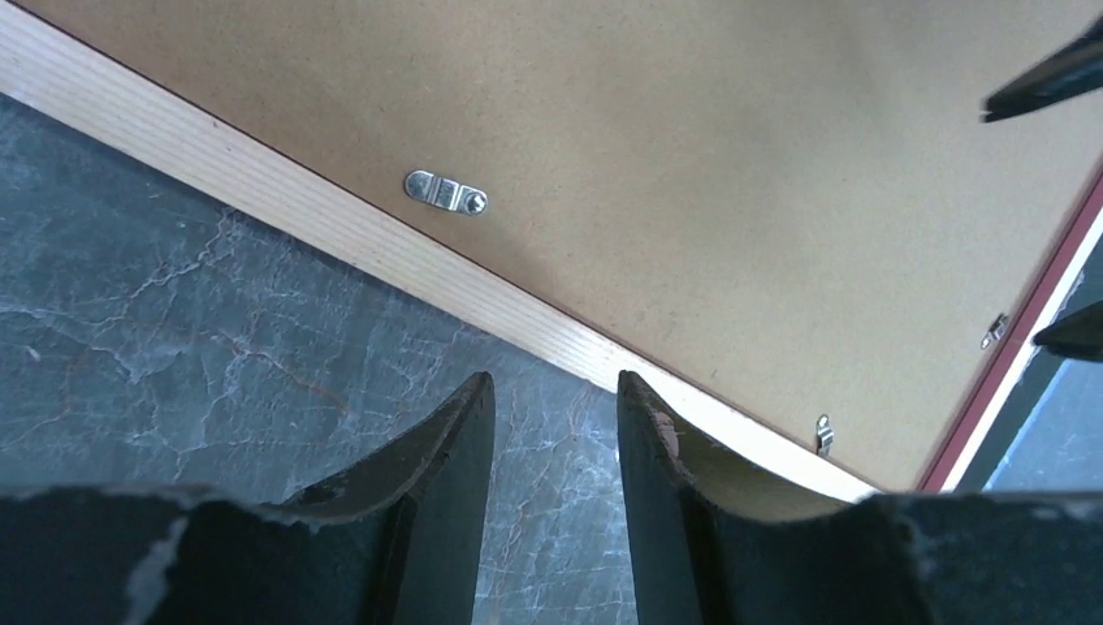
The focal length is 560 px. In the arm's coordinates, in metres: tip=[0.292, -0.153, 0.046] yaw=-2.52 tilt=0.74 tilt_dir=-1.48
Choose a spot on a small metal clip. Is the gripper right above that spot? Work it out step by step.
Small metal clip: at (457, 198)
Spot straight below the gripper: (502, 342)
Gap right in the picture ≈ -0.016 m
Gap up in the picture ≈ 0.047 m
Picture right, in the arm's axes = (cos(yaw), sin(yaw)) = (cos(-2.52), sin(-2.52)) = (-0.813, -0.582)
Picture up, in the arm's axes = (-sin(yaw), cos(yaw)) = (0.582, -0.813)
Move = gap right × picture right + gap up × picture up = -0.016 × (-0.813, -0.582) + 0.047 × (0.582, -0.813) = (0.040, -0.029) m
Goal = tip + move = (0.292, -0.153) + (0.040, -0.029) = (0.332, -0.182) m
Distance to move = √(0.040² + (-0.029)²) = 0.049 m
Lined up (within 0.02 m)? 0.049 ≥ 0.02, so no
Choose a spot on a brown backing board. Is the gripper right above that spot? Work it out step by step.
Brown backing board: at (764, 202)
Spot straight below the gripper: (502, 342)
Gap right in the picture ≈ 0.099 m
Gap up in the picture ≈ 0.042 m
Picture right, in the arm's axes = (cos(yaw), sin(yaw)) = (cos(-2.52), sin(-2.52)) = (-0.813, -0.582)
Picture up, in the arm's axes = (-sin(yaw), cos(yaw)) = (0.582, -0.813)
Move = gap right × picture right + gap up × picture up = 0.099 × (-0.813, -0.582) + 0.042 × (0.582, -0.813) = (-0.056, -0.092) m
Goal = tip + move = (0.292, -0.153) + (-0.056, -0.092) = (0.236, -0.245) m
Distance to move = √((-0.056)² + (-0.092)²) = 0.108 m
Lined up (within 0.02 m)? 0.108 ≥ 0.02, so no
